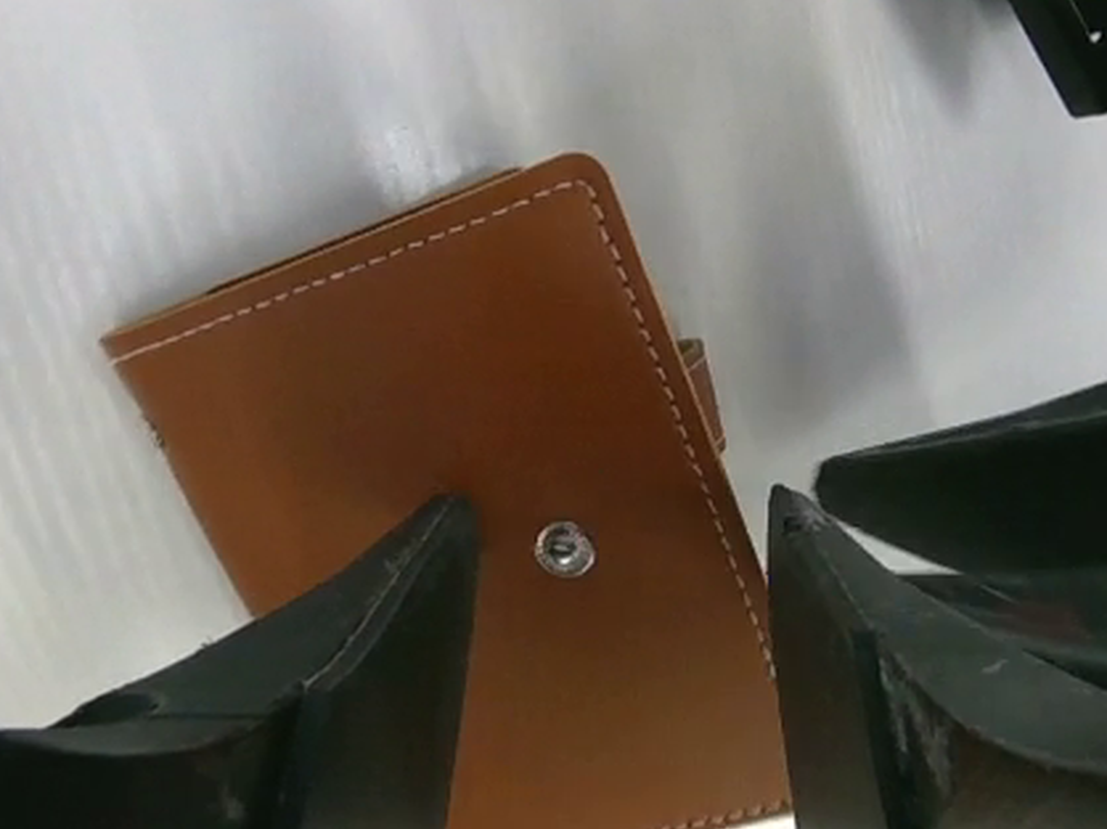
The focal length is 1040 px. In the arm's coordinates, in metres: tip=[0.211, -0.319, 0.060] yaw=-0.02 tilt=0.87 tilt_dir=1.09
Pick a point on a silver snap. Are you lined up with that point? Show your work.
Silver snap: pixel (565, 554)
Spot straight below the gripper: (598, 509)
Gap right in the picture ≈ -0.004 m
Gap up in the picture ≈ -0.008 m
Picture right, in the arm's axes = (cos(yaw), sin(yaw)) = (cos(-0.02), sin(-0.02)) = (1.000, -0.020)
Picture up, in the arm's axes = (-sin(yaw), cos(yaw)) = (0.020, 1.000)
Move = gap right · picture right + gap up · picture up = -0.004 · (1.000, -0.020) + (-0.008) · (0.020, 1.000) = (-0.004, -0.008) m
Goal = tip + move = (0.211, -0.319) + (-0.004, -0.008) = (0.207, -0.327) m
Length of the move = √((-0.004)² + (-0.008)²) = 0.009 m
Lined up (within 0.02 m)? 0.009 < 0.02, so yes
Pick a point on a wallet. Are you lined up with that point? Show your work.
Wallet: pixel (478, 345)
Spot straight below the gripper: (598, 509)
Gap right in the picture ≈ -0.016 m
Gap up in the picture ≈ 0.025 m
Picture right, in the arm's axes = (cos(yaw), sin(yaw)) = (cos(-0.02), sin(-0.02)) = (1.000, -0.020)
Picture up, in the arm's axes = (-sin(yaw), cos(yaw)) = (0.020, 1.000)
Move = gap right · picture right + gap up · picture up = -0.016 · (1.000, -0.020) + 0.025 · (0.020, 1.000) = (-0.015, 0.025) m
Goal = tip + move = (0.211, -0.319) + (-0.015, 0.025) = (0.196, -0.294) m
Length of the move = √((-0.015)² + 0.025²) = 0.029 m
Lined up (within 0.02 m)? 0.029 ≥ 0.02, so no
